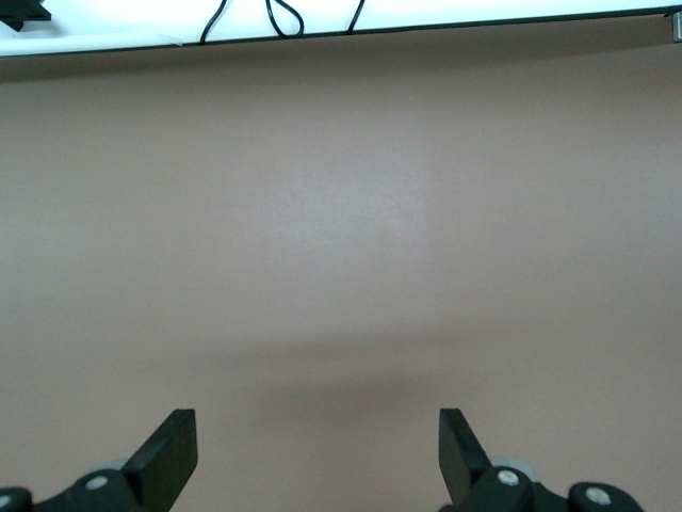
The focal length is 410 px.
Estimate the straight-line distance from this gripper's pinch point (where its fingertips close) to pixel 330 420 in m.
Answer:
0.48

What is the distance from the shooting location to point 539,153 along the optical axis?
0.60 metres

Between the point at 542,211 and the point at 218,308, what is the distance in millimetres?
495

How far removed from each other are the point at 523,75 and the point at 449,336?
396 mm

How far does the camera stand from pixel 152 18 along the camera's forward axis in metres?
0.58

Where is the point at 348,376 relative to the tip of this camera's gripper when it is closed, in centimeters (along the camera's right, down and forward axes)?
(1.7, 10.7, 44.3)

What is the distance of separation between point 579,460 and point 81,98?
90.5 centimetres

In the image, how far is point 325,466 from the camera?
607mm

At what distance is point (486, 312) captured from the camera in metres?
0.60

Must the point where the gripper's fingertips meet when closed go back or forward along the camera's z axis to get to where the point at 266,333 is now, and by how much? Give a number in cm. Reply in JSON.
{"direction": "forward", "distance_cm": 44.2}

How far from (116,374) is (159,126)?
37.2 cm

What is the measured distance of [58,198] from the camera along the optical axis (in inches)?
23.78

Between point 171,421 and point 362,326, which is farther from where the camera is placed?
point 362,326

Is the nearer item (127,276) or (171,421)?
(171,421)

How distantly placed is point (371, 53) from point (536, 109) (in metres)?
0.25

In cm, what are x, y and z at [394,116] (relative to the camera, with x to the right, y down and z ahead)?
(7.3, -20.9, 60.0)

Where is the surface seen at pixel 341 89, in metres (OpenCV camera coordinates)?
(-0.004, -0.250, 0.600)

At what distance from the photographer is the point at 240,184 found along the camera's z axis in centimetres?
60.3

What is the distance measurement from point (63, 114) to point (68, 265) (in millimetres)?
221

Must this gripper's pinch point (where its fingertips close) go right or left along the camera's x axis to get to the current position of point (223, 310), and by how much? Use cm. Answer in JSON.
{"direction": "left", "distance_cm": 16.7}

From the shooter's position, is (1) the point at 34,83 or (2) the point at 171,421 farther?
(1) the point at 34,83

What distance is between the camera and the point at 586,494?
3.76 inches

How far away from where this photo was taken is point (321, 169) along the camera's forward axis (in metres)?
0.60

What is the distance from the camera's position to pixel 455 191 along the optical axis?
601mm

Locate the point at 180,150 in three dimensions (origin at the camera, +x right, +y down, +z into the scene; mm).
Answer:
(-240, -161, 602)
